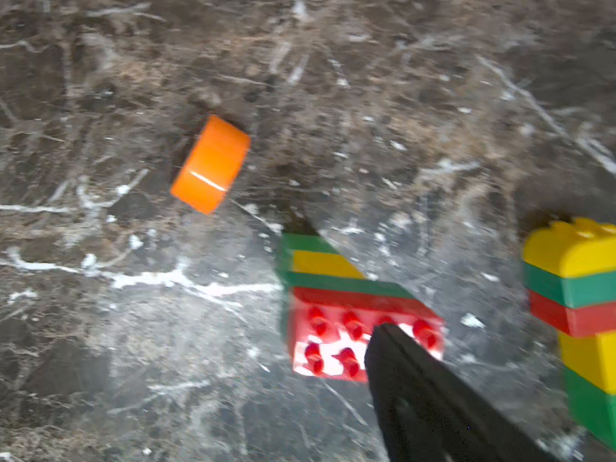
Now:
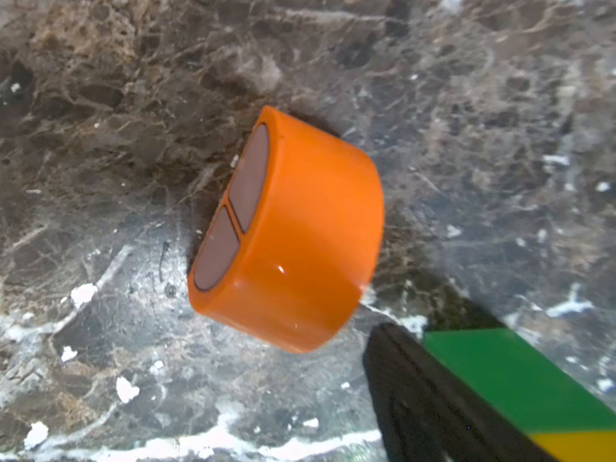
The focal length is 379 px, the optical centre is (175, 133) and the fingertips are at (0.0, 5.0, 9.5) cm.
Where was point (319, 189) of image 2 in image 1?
[220, 141]
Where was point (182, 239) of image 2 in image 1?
[170, 169]
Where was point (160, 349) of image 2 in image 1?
[154, 222]
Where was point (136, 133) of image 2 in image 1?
[156, 119]
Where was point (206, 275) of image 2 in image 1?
[177, 176]
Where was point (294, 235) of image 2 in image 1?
[208, 160]
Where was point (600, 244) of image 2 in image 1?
[364, 199]
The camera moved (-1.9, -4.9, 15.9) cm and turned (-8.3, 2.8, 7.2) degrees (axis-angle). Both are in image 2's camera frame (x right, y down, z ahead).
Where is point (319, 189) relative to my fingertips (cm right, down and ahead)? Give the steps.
Match in image 1: (220, 141)
Lens distortion: small
With the camera's turn undone = (220, 141) rotated by (8.3, -2.8, -7.2) degrees = (199, 81)
Parallax in x = 199 − 319 = -120 px
Pixels from centre = 199 − 175 = 24 px
Depth = (focal length × move right − pixels from centre × move ahead) ÷ parallax = (379 × (-1.9) − 24 × 15.9) ÷ (-120) = (-720.1 − 381.6) ÷ (-120) = -1101.7 ÷ (-120) = 9.2 cm
Right of the camera = (x − centre x) × depth ÷ focal length = (319 − 175) × 9.2 ÷ 379 = 3.5 cm
Down from the camera = (y − centre y) × depth ÷ focal length = (189 − 133) × 9.2 ÷ 379 = 1.4 cm
Offset = (right, down, depth) − fingertips = (3.5, 1.4, 9.2) − (0.0, 5.0, 9.5) = (3.5, -3.6, -0.3) cm
Is that point where the fingertips would close? no
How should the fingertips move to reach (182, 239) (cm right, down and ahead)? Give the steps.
Match in image 1: (170, 169)
Lens distortion: small
With the camera's turn undone = (170, 169) rotated by (8.3, -2.8, -7.2) degrees = (153, 116)
Parallax in y = 116 − 239 = -123 px
Pixels from centre = 116 − 133 = -17 px
Depth = (focal length × move down − pixels from centre × move ahead) ÷ parallax = (379 × (-4.9) − (-17) × 15.9) ÷ (-123) = (-1857.1 − (-270.3)) ÷ (-123) = -1586.8 ÷ (-123) = 12.9 cm
Right of the camera ≈ 0.3 cm
Down from the camera ≈ 3.4 cm
Offset = (right, down, depth) − fingertips = (0.3, 3.4, 12.9) − (0.0, 5.0, 9.5) = (0.3, -1.6, 3.4) cm
Is that point where the fingertips would close? no
